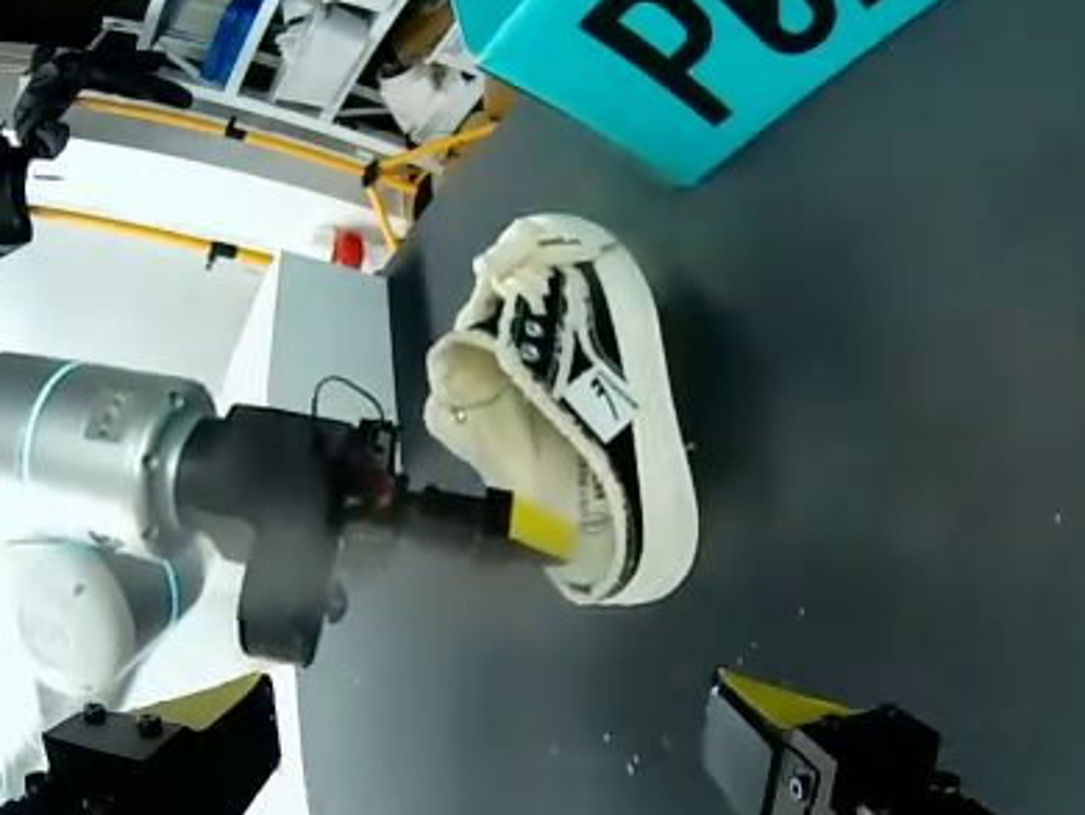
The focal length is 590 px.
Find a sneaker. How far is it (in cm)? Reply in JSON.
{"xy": [552, 388], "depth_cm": 27.7}
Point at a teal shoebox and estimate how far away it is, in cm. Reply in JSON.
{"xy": [730, 6], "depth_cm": 19.2}
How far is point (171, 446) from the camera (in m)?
0.243
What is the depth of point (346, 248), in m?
2.197
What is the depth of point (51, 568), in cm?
25.9
